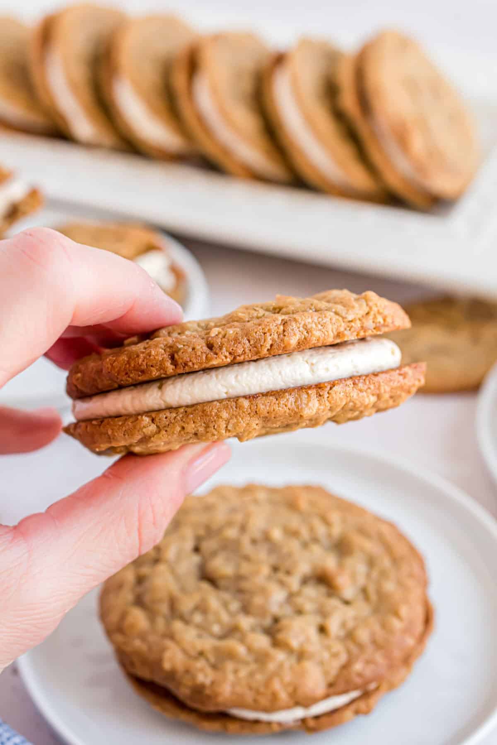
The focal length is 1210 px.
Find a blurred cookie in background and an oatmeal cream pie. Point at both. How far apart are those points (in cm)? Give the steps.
Blurred cookie in background: at (408, 120), depth ~ 50.9 cm
Oatmeal cream pie: at (244, 373), depth ~ 25.7 cm
Difference across the image ~ 12.6 cm
Depth difference = 50.9 - 25.7 = 25.2 cm
Total distance = sqrt(difference across the image**2 + depth difference**2) = sqrt(12.6**2 + 25.2**2) = 28.2 cm
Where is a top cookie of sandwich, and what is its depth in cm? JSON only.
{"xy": [240, 337], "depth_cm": 25.3}
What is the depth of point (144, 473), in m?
0.27
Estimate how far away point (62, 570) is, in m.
0.25
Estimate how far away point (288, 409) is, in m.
0.25
